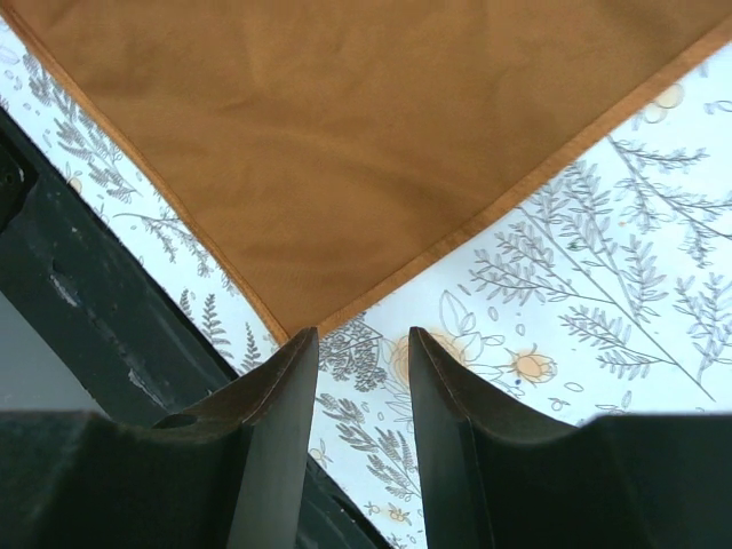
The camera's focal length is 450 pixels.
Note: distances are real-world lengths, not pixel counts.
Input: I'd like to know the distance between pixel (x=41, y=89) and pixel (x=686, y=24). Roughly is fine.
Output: approx. 14 in
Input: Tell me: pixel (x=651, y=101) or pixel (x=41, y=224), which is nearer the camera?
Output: pixel (x=651, y=101)
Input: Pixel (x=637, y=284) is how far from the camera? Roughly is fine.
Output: approx. 8 in
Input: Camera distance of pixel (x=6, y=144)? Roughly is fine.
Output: approx. 12 in
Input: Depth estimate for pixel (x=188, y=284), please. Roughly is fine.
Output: approx. 11 in
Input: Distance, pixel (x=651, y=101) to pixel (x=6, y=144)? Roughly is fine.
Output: approx. 15 in
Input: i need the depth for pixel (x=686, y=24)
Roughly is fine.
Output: approx. 7 in
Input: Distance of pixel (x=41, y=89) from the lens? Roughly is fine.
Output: approx. 11 in
